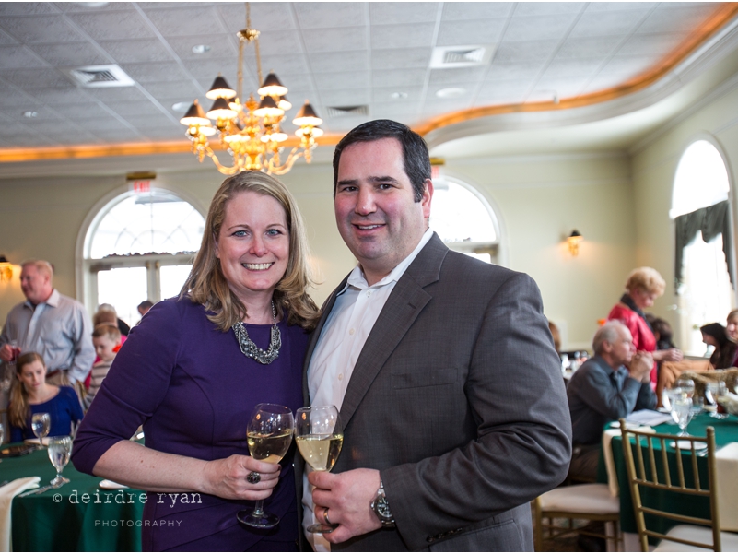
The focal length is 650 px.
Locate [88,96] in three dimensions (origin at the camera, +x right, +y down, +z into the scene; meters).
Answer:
(-3.20, -2.06, 7.41)

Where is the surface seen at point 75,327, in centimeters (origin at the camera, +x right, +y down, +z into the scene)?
(-234, 40, 516)

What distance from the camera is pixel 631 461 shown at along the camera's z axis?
312 cm

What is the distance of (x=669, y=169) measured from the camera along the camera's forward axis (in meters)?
8.86

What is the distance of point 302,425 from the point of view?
4.52ft

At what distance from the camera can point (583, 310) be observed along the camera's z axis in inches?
404

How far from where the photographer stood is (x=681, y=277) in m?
8.60

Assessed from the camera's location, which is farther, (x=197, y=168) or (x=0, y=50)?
(x=197, y=168)

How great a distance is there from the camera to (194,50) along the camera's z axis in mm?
6138

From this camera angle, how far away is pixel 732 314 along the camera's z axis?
5903mm

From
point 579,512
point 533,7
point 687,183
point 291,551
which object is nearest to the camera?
point 291,551

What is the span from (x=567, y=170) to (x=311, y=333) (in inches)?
365

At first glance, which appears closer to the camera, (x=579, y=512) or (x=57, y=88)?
(x=579, y=512)

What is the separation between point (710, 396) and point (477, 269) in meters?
3.26

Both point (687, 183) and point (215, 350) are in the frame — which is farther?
point (687, 183)

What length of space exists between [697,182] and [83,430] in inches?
331

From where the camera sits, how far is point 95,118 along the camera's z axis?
8364 millimetres

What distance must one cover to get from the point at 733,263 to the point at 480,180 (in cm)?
419

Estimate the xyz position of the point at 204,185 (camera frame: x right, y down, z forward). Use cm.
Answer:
(-268, -148, 1056)

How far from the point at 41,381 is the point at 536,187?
8174 mm

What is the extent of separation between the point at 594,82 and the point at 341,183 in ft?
23.2

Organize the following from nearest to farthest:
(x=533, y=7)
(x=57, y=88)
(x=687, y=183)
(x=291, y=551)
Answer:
1. (x=291, y=551)
2. (x=533, y=7)
3. (x=57, y=88)
4. (x=687, y=183)

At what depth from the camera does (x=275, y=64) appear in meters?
6.65
